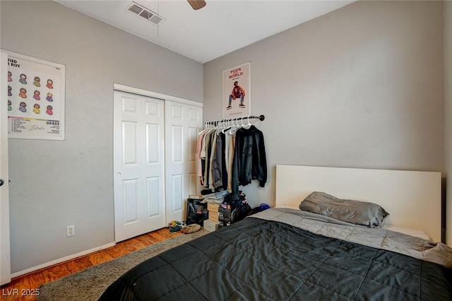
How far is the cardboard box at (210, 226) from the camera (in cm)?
300.0
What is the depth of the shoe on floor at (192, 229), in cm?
294.9
